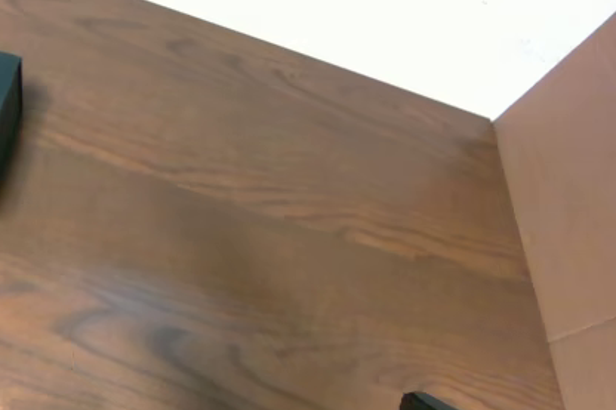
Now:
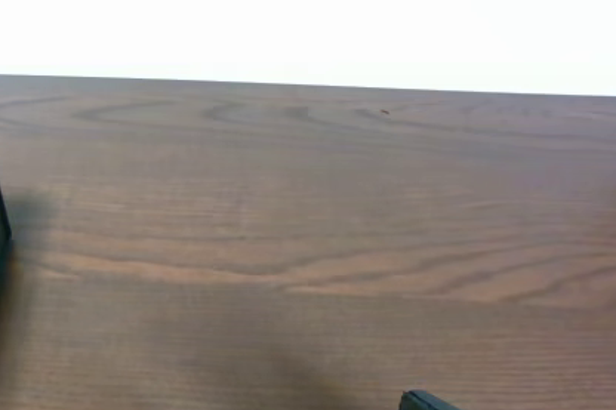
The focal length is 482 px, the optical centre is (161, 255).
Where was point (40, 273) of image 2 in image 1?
[37, 140]
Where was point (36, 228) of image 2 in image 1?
[38, 110]
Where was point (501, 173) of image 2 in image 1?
[335, 143]
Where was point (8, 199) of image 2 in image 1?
[24, 88]
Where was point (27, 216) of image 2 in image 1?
[33, 99]
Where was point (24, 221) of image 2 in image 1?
[30, 103]
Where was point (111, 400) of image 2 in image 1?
[66, 218]
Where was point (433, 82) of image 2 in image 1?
[337, 59]
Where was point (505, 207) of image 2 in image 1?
[322, 166]
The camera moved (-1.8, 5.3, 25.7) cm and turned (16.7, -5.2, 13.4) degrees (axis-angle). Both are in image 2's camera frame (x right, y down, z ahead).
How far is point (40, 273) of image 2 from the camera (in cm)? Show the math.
In image 1: (37, 140)
Lens distortion: small
Corrected for the turn = (37, 140) rotated by (-16.7, 5.2, -13.4) degrees = (78, 308)
Parallax in x = 78 - 40 = 38 px
Pixels from centre = 78 - 161 = -83 px
Depth = (focal length × move right - pixels from centre × move ahead) / parallax = (482 × (-1.8) - (-83) × 25.7) / 38 = (-867.6 - (-2133.1)) / 38 = 1265.5 / 38 = 33.3 cm
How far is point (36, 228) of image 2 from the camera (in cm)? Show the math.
In image 1: (38, 110)
Lens distortion: small
Corrected for the turn = (38, 110) rotated by (-16.7, 5.2, -13.4) degrees = (74, 280)
Parallax in y = 280 - 228 = 52 px
Pixels from centre = 280 - 255 = 25 px
Depth = (focal length × move down - pixels from centre × move ahead) / parallax = (482 × 5.3 - 25 × 25.7) / 52 = (2554.6 - 642.5) / 52 = 1912.1 / 52 = 36.8 cm
